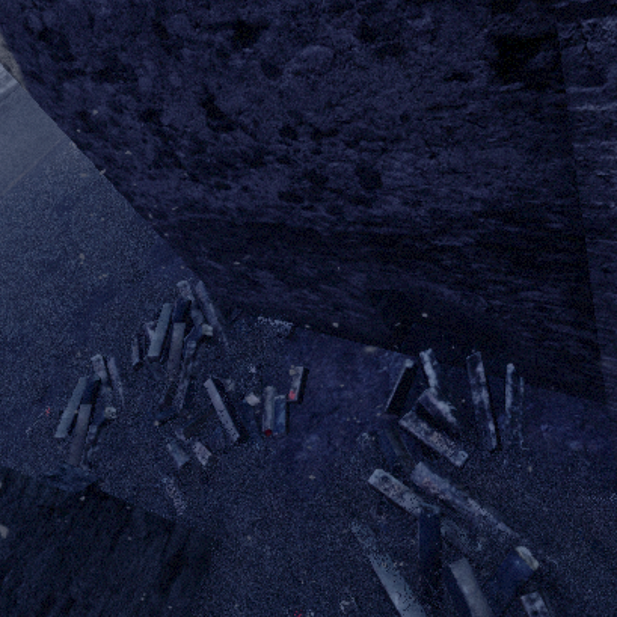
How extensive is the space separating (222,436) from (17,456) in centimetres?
423

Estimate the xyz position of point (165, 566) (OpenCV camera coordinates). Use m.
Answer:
(-1.40, 2.50, 4.86)

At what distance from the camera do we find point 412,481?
196 inches

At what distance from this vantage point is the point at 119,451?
7.48m

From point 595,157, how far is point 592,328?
8.37 ft

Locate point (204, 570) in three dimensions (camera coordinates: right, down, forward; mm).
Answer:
(-1114, 2772, 5310)

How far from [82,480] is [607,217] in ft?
14.2

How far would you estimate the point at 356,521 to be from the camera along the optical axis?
496cm

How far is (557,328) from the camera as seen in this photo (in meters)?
4.19

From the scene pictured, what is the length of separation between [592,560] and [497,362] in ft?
6.60

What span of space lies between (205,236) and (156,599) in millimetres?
4014

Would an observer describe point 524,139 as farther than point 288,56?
No

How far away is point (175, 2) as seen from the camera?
3133 mm

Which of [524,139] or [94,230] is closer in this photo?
[524,139]

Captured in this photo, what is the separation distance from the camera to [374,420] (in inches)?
233

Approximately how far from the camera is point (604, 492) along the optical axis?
4478 mm

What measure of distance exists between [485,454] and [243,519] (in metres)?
2.72

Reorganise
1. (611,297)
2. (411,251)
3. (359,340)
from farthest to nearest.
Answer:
1. (359,340)
2. (411,251)
3. (611,297)

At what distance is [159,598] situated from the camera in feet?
15.7

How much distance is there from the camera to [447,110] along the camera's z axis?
284 centimetres

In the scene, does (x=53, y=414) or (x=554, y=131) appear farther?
(x=53, y=414)

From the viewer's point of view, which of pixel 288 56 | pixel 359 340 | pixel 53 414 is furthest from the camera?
pixel 53 414

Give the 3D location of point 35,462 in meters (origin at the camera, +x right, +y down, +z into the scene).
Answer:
(-4.43, 2.47, 7.88)
